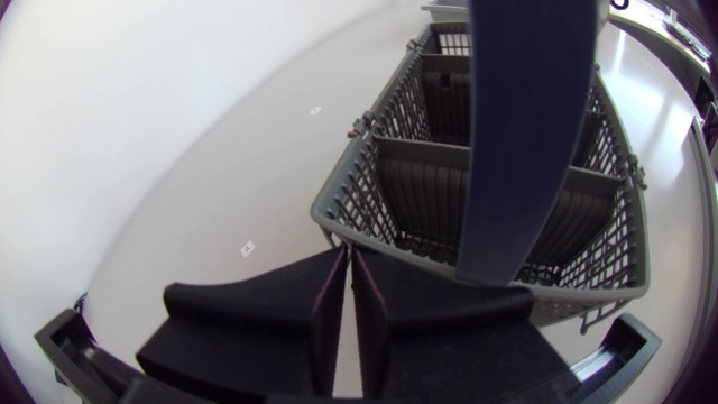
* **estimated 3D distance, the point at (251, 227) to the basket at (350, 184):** 19.9 cm
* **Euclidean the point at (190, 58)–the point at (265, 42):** 19.3 cm
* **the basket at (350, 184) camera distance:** 13.1 cm
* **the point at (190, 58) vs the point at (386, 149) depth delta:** 28.0 cm
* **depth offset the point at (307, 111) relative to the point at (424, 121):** 19.0 cm
